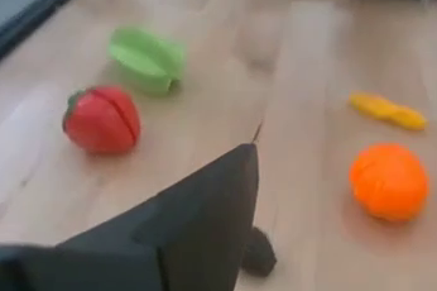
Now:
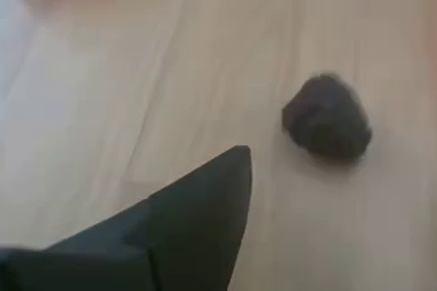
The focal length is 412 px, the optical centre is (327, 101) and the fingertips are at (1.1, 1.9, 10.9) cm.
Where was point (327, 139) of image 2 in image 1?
[252, 263]
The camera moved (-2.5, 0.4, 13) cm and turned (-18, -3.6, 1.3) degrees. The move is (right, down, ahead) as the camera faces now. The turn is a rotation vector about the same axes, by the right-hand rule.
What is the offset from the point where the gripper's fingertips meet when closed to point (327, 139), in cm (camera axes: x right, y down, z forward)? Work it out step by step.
Match in image 1: (252, 263)
Lens distortion: small
Corrected for the turn = (252, 263) rotated by (18, 3.6, -1.3) degrees = (285, 126)
Parallax in x = 285 - 327 = -42 px
Pixels from centre = 285 - 327 = -42 px
Depth = (focal length * move right - pixels from centre * move ahead) / parallax = (412 * (-2.5) - (-42) * 13) / (-42) = (-1030 - (-546)) / (-42) = -484 / (-42) = 11.5 cm
Right of the camera = (x - centre x) * depth / focal length = (327 - 327) * 11.5 / 412 = 0.0 cm
Down from the camera = (y - centre y) * depth / focal length = (139 - 101) * 11.5 / 412 = 1.1 cm
Offset = (right, down, depth) - fingertips = (0.0, 1.1, 11.5) - (1.1, 1.9, 10.9) = (-1.1, -0.8, 0.6) cm
Between the fingers? maybe
